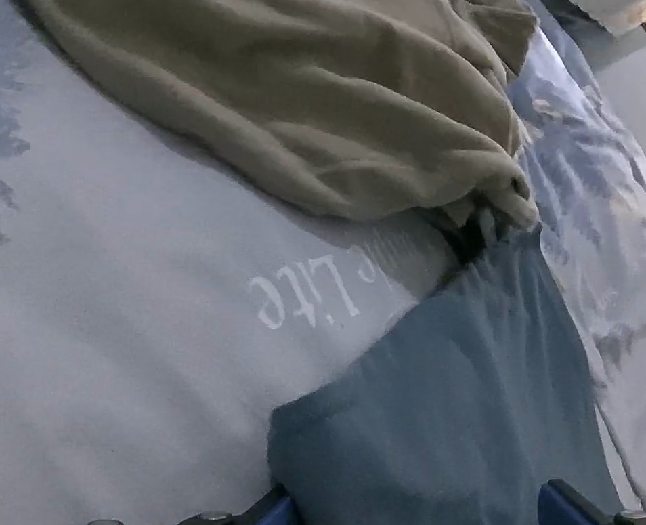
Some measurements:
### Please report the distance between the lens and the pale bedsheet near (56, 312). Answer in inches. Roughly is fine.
Maybe 5 inches.

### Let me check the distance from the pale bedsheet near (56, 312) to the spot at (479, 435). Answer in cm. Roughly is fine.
Roughly 18 centimetres in a straight line.

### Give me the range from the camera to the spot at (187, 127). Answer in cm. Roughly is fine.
I'd say 20 centimetres.

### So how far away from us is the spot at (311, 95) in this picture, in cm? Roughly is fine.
About 22 centimetres from the camera.

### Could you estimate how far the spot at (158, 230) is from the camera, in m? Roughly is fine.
0.17 metres.

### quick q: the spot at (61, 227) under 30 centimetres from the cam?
yep

